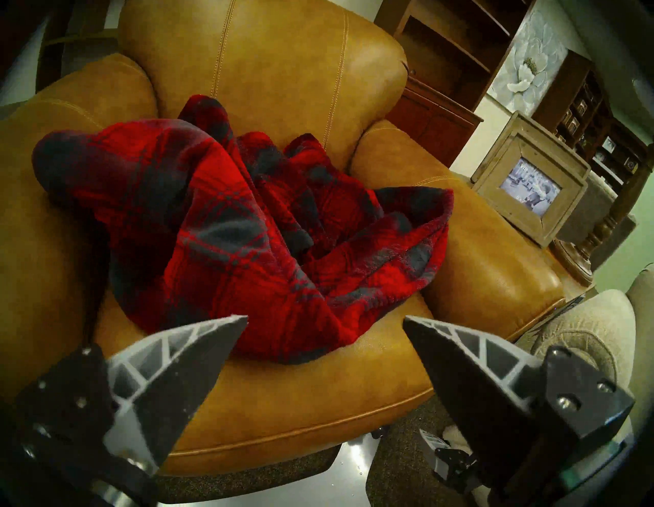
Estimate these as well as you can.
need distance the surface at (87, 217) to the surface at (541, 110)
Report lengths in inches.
Looks like 139.4 in.
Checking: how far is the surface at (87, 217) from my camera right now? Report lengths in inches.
It's about 8.8 in away.
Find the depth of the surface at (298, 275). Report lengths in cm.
Looks like 20.0 cm.
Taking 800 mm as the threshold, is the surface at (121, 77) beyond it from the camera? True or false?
False
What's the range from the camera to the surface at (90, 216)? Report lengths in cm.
It's 22.8 cm away.
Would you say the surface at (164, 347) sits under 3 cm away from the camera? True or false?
False
